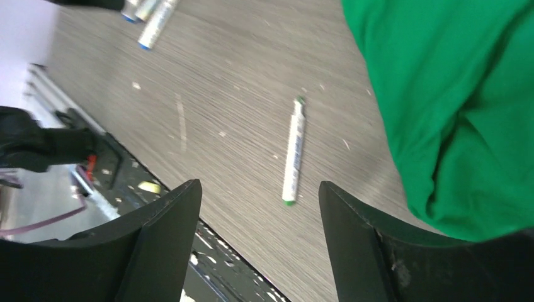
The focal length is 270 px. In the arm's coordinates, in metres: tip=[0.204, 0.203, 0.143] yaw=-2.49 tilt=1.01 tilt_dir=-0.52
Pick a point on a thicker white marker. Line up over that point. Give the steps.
Thicker white marker: pixel (297, 117)
Going straight down, the gripper lands at: (332, 175)
Offset right in the picture: about -0.033 m
Offset up in the picture: about 0.057 m
Picture right, in the arm's axes = (cos(yaw), sin(yaw)) = (cos(-2.49), sin(-2.49)) = (-0.795, -0.606)
Picture up, in the arm's axes = (-sin(yaw), cos(yaw)) = (0.606, -0.795)
Move = offset right * picture right + offset up * picture up = -0.033 * (-0.795, -0.606) + 0.057 * (0.606, -0.795) = (0.061, -0.025) m
Goal = tip + move = (0.204, 0.203) + (0.061, -0.025) = (0.265, 0.178) m
Length of the move = sqrt(0.061^2 + (-0.025)^2) = 0.066 m
Lined up already (within 0.02 m)? 0.066 >= 0.02, so no
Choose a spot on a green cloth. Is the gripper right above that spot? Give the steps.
Green cloth: pixel (448, 48)
Going straight down, the gripper lands at: (332, 175)
Offset right in the picture: about 0.094 m
Offset up in the picture: about 0.097 m
Picture right, in the arm's axes = (cos(yaw), sin(yaw)) = (cos(-2.49), sin(-2.49)) = (-0.795, -0.606)
Picture up, in the arm's axes = (-sin(yaw), cos(yaw)) = (0.606, -0.795)
Move = offset right * picture right + offset up * picture up = 0.094 * (-0.795, -0.606) + 0.097 * (0.606, -0.795) = (-0.016, -0.134) m
Goal = tip + move = (0.204, 0.203) + (-0.016, -0.134) = (0.188, 0.069) m
Length of the move = sqrt((-0.016)^2 + (-0.134)^2) = 0.135 m
Lined up (within 0.02 m)? 0.135 >= 0.02, so no
